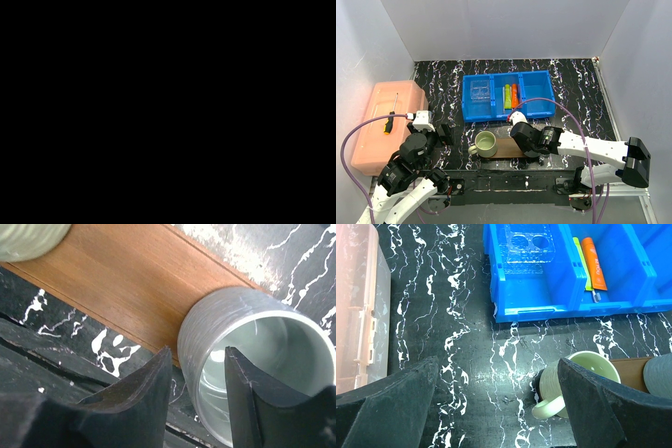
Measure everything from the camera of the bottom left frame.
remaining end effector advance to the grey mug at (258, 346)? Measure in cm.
approx. 5.7 centimetres
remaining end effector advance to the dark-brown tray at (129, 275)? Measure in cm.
approx. 8.2 centimetres
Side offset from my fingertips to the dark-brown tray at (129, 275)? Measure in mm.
left 51 millimetres
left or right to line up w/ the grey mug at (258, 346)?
right
